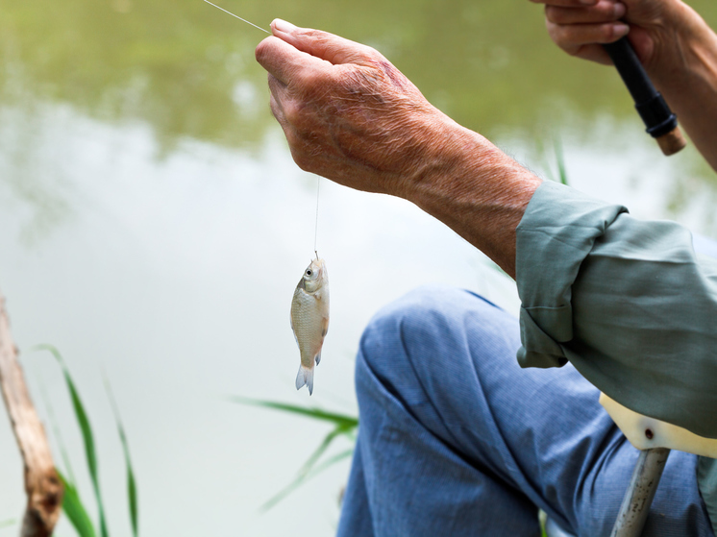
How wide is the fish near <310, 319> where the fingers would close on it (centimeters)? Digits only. 2.6
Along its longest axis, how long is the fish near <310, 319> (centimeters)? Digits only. 9.7
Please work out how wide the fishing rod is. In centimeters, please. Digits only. 2.4
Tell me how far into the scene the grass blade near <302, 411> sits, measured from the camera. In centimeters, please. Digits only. 105.6
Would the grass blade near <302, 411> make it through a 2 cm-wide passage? yep
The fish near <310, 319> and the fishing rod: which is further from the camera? fishing rod
